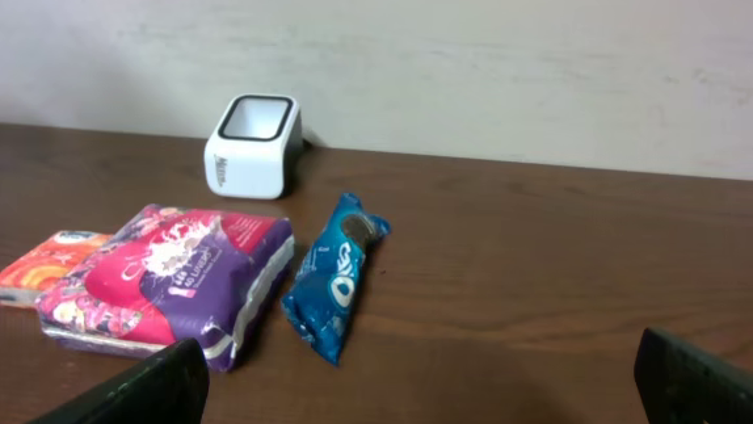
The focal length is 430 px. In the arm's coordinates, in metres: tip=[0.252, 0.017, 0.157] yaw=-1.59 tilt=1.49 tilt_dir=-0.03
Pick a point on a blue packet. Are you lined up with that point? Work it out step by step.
Blue packet: at (316, 303)
Going straight down, the gripper lands: below the picture
Gap right in the picture ≈ -0.063 m
Gap up in the picture ≈ 0.165 m
Picture right, in the arm's axes = (cos(yaw), sin(yaw)) = (cos(-1.59), sin(-1.59)) = (-0.019, -1.000)
Picture up, in the arm's axes = (-sin(yaw), cos(yaw)) = (1.000, -0.019)
Move = gap right × picture right + gap up × picture up = -0.063 × (-0.019, -1.000) + 0.165 × (1.000, -0.019) = (0.166, 0.060) m
New position = tip + move = (0.252, 0.017) + (0.166, 0.060) = (0.418, 0.077) m
Length of the move = √(0.166² + 0.060²) = 0.177 m
Lined up (within 0.02 m)? 0.177 ≥ 0.02, so no
